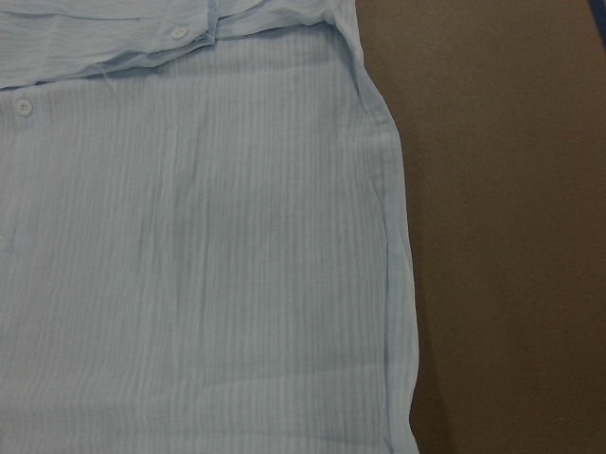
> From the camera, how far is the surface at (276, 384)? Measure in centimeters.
26 cm
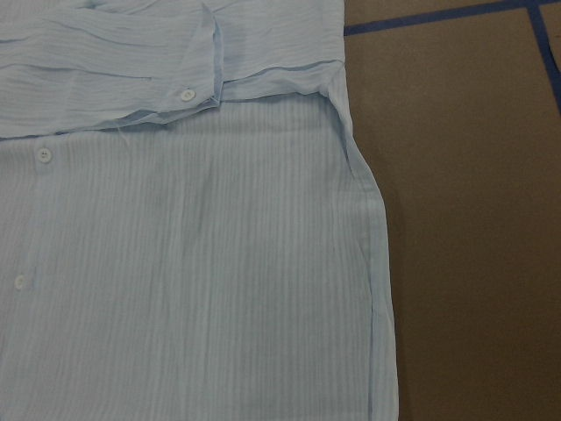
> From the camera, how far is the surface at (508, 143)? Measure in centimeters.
31 cm
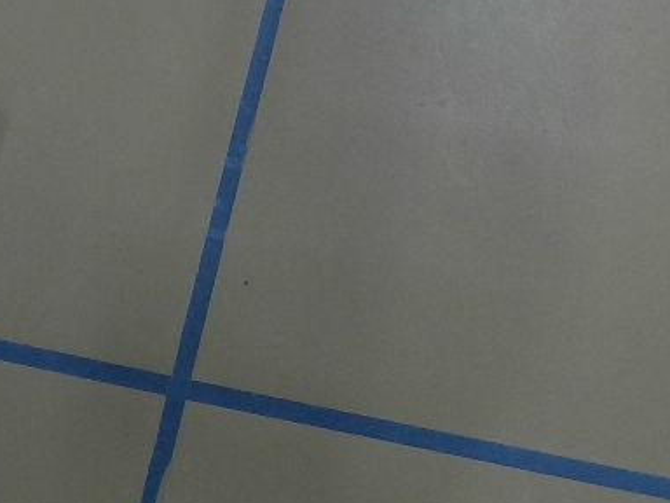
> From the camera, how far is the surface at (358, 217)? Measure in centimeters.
42 cm
